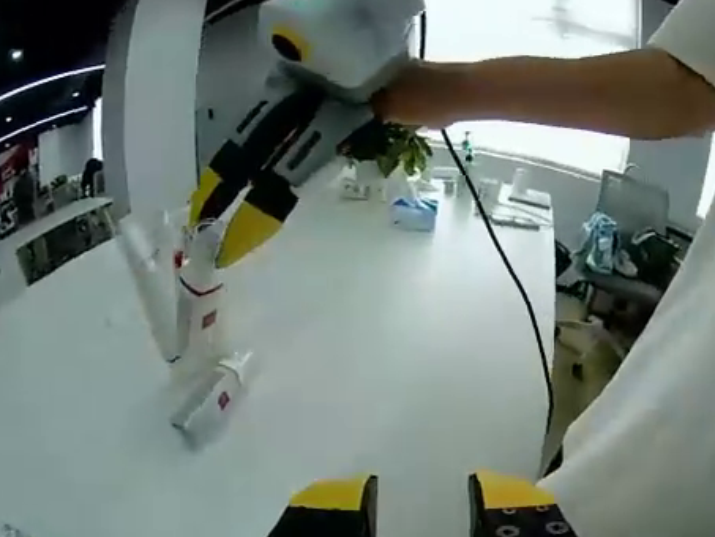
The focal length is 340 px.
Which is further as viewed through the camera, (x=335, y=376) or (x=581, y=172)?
(x=581, y=172)

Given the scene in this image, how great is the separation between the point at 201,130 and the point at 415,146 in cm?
315.1

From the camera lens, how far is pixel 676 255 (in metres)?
1.051

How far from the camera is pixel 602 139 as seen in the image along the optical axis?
171.5 centimetres

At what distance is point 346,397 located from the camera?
305 millimetres

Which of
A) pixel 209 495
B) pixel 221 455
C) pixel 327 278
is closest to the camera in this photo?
pixel 209 495

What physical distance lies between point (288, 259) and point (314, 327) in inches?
9.08

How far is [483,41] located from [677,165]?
1597 mm

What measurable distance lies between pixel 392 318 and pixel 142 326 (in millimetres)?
373

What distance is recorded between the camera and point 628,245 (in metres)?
1.254

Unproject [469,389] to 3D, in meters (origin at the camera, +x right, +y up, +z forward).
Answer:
(0.112, -0.122, 0.308)

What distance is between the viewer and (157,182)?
7.704 feet

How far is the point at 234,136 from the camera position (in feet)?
0.663

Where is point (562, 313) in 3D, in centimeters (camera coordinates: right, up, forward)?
(114.2, -22.4, 160.3)

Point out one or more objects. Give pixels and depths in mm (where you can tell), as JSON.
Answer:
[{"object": "taller white bottle", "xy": [150, 283], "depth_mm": 270}, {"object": "white table", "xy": [371, 337], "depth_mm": 395}, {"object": "black cable", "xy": [505, 262]}, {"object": "red label", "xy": [209, 316]}]

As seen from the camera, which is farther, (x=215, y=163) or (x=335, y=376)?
(x=335, y=376)

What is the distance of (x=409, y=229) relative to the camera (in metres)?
0.783

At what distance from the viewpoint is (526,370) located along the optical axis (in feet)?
1.081
